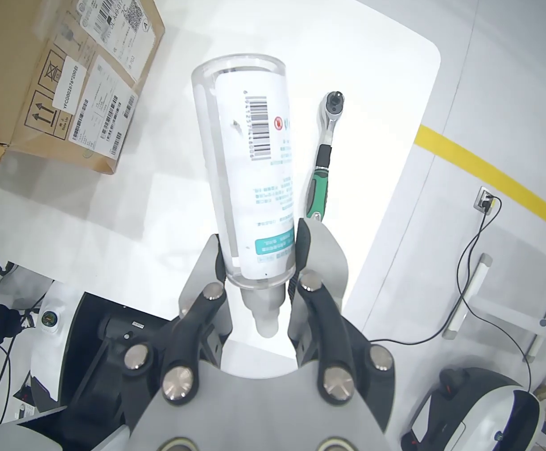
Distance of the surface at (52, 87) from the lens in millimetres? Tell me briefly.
Depth: 177 mm.
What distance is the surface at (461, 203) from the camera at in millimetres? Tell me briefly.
1034 mm.
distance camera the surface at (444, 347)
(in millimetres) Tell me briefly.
Estimated at 1069 mm.
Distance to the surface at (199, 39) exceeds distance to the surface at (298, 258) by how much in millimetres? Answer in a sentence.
The surface at (199, 39) is 197 mm farther back.
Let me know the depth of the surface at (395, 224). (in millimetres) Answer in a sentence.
I'd estimate 994 mm.
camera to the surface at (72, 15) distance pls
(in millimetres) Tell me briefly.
Looks like 164 mm.
